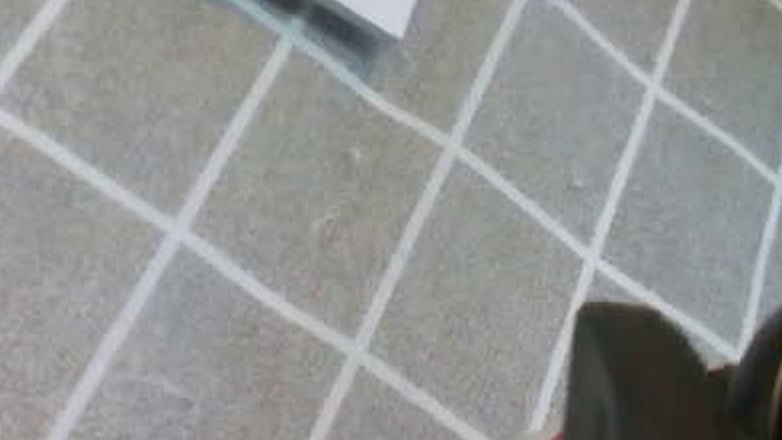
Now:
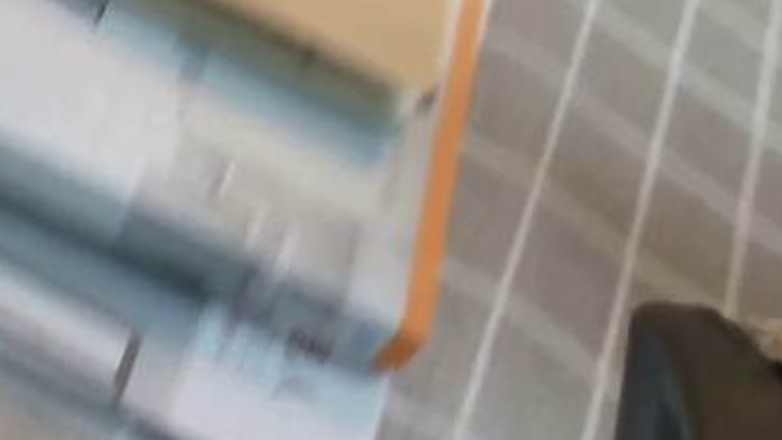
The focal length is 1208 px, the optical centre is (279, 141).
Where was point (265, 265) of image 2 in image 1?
out of view
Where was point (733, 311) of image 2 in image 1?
out of view
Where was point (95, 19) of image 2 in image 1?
out of view
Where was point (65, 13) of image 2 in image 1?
out of view
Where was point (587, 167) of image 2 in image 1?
out of view
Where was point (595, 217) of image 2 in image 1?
out of view
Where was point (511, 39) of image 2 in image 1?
out of view
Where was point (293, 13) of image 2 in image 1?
out of view
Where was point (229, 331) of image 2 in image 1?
out of view
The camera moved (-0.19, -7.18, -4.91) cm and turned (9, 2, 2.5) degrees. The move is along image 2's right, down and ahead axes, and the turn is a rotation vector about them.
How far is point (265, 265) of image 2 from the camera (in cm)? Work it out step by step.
In image 1: out of view, so can't triangulate
Estimated depth ≈ 28.7 cm
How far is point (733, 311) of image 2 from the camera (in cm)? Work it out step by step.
In image 1: out of view, so can't triangulate
Estimated depth ≈ 38.5 cm
